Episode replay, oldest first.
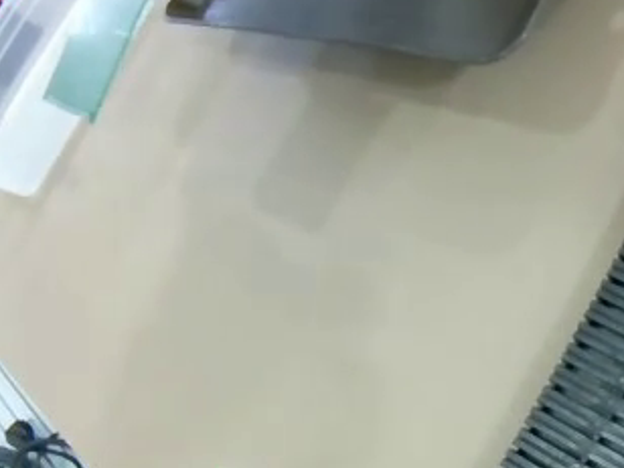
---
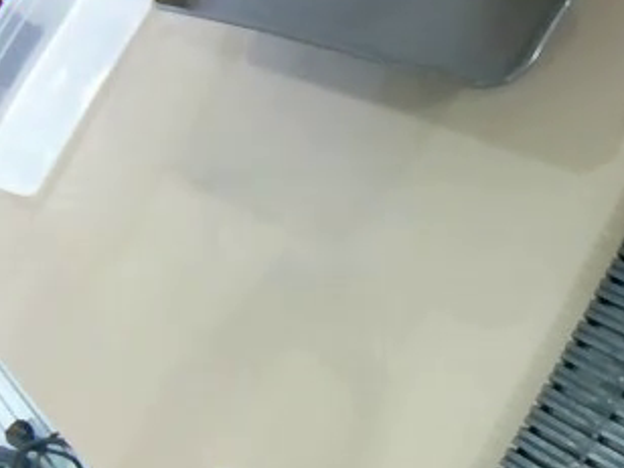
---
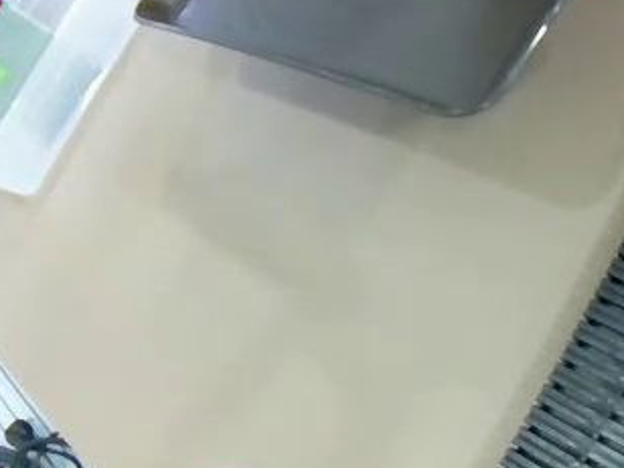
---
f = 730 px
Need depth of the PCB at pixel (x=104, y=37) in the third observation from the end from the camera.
0.48 m
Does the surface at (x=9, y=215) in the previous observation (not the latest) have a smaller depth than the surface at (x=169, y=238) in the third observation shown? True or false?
false
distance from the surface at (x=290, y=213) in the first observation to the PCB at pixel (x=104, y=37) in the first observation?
0.23 m
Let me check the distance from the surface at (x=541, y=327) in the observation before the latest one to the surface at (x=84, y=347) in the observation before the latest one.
0.46 m
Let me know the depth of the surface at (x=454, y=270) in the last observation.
0.53 m
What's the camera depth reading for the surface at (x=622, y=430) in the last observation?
0.40 m
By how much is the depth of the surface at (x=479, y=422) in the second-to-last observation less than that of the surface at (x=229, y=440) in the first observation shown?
0.10 m
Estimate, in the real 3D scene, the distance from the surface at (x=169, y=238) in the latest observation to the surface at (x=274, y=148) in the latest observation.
0.14 m
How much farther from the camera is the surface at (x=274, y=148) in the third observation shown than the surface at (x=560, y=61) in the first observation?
0.12 m
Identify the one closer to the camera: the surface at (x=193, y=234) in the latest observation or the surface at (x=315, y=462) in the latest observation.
the surface at (x=315, y=462) in the latest observation
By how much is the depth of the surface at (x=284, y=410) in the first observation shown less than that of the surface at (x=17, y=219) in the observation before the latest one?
0.31 m
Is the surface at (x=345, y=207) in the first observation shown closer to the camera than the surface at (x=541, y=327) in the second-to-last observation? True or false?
false
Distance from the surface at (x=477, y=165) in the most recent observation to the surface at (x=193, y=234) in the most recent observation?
0.28 m
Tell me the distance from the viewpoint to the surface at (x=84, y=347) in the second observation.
0.72 m
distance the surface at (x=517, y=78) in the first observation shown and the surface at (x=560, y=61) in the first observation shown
0.04 m
